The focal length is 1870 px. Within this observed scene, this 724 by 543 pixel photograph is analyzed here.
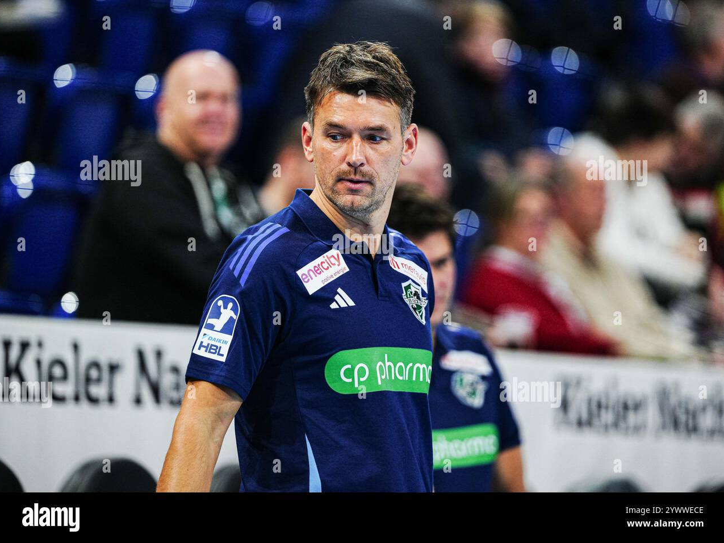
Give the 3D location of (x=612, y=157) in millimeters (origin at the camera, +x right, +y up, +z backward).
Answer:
(1413, 646, -10538)

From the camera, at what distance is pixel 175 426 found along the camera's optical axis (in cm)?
366

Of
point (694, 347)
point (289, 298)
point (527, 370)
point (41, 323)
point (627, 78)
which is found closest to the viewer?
point (289, 298)

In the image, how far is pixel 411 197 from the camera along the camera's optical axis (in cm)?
575

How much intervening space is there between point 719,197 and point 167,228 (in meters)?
5.97

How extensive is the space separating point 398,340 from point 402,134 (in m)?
0.45

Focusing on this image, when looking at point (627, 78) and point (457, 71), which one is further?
point (627, 78)

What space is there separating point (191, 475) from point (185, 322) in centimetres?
331

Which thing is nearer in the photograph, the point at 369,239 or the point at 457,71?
the point at 369,239

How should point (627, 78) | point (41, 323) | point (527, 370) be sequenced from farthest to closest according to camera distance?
point (627, 78) > point (527, 370) > point (41, 323)

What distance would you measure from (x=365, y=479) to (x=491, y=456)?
6.90 feet

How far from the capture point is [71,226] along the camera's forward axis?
7583mm

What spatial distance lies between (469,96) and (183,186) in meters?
4.23

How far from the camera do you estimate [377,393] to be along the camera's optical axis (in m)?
3.90

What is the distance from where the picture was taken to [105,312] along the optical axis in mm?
6711

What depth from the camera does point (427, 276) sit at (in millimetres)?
4516

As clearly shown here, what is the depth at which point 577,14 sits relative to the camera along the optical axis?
14.6 meters

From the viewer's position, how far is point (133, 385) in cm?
666

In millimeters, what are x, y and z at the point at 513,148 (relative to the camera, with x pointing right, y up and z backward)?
(923, 751, -11414)

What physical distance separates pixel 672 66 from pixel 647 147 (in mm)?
3160

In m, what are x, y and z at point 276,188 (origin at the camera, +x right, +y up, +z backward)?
(-0.37, 0.36, -8.09)

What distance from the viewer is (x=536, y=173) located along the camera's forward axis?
10117mm

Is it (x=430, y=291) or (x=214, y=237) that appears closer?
(x=430, y=291)
